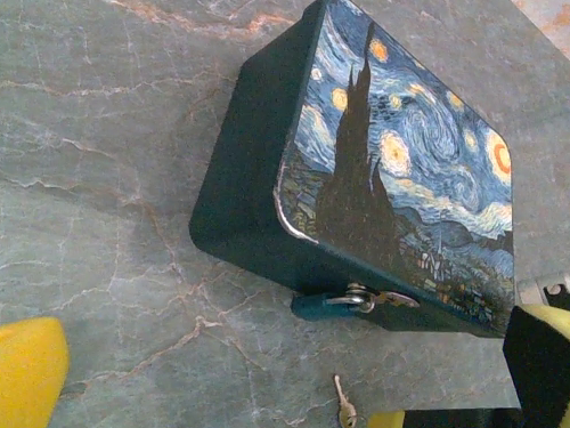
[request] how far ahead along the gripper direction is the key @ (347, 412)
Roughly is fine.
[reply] ~10 cm
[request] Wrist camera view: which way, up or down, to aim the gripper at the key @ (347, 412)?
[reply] Down
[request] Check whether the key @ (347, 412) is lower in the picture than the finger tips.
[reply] Yes
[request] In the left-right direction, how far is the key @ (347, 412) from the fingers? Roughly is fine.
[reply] 4 cm to the right
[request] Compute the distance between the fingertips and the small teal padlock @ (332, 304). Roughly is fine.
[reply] ~14 cm
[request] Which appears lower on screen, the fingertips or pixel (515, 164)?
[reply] The fingertips
